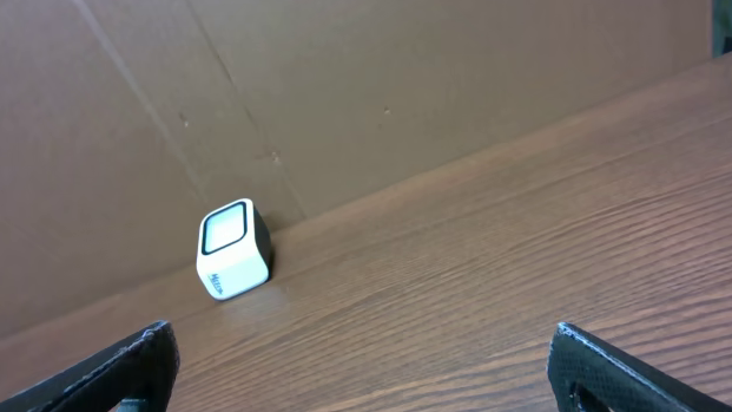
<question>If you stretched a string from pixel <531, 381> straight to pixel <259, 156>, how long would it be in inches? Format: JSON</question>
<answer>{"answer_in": 19.7}</answer>
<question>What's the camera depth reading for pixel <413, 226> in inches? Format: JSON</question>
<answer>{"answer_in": 19.8}</answer>
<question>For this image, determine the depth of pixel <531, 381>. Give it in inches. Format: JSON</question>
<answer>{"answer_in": 10.4}</answer>
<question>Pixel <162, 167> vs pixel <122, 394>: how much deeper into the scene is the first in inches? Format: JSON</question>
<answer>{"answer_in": 21.7}</answer>
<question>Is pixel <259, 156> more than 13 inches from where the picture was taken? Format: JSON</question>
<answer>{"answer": true}</answer>
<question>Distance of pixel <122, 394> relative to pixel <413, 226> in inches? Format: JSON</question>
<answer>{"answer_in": 17.4}</answer>
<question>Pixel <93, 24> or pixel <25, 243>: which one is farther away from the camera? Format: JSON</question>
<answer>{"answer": "pixel <25, 243>"}</answer>
